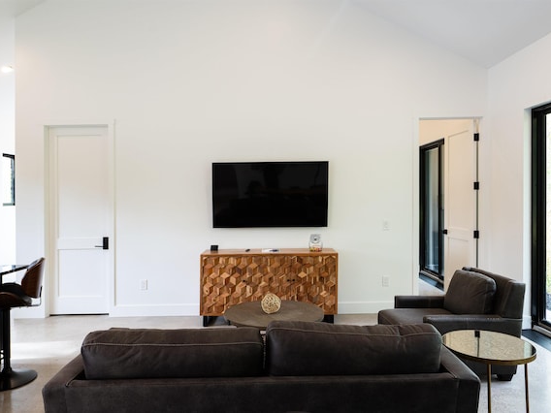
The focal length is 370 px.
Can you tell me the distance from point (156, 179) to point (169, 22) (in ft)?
6.16

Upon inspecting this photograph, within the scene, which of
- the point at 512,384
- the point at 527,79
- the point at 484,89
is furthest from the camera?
the point at 484,89

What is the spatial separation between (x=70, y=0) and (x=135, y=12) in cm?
78

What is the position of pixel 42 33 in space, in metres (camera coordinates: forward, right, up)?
(4.36, -2.77, 2.06)

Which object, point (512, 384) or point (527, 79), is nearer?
point (512, 384)

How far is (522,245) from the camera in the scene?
154 inches

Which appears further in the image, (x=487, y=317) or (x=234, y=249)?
(x=234, y=249)

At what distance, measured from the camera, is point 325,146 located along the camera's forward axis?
4.49m

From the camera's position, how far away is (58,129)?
4449mm

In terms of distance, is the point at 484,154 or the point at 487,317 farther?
the point at 484,154

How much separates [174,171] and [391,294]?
119 inches

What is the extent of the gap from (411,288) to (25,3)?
5.62 metres

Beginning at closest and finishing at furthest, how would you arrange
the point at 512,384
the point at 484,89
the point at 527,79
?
the point at 512,384 → the point at 527,79 → the point at 484,89

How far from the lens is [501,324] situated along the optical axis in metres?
2.72

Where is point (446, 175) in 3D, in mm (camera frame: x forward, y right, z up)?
(5492, 2501, 447)

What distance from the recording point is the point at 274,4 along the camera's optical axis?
4446mm

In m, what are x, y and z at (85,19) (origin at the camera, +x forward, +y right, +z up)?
(4.37, -2.25, 2.22)

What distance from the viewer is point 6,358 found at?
2774mm

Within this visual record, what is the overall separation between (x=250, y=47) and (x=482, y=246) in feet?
12.1

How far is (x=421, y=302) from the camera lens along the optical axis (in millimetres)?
3311

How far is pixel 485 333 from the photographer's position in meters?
2.24

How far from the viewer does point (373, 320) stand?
169 inches

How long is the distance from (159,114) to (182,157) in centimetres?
58
